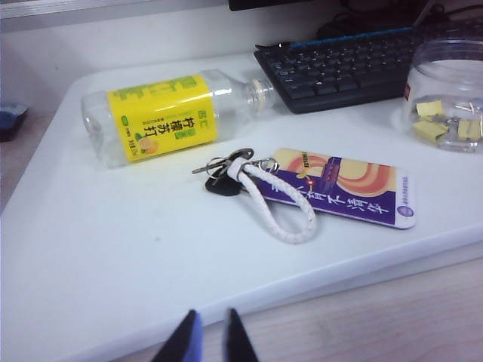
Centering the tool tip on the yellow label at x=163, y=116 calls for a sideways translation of 6.5 cm to the left.
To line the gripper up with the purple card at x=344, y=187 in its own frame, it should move 7.9 cm to the right and 4.7 cm down.
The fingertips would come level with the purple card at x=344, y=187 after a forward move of 15.6 cm.
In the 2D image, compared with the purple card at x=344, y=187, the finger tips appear lower.
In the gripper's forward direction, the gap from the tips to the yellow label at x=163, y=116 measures 21.7 cm.
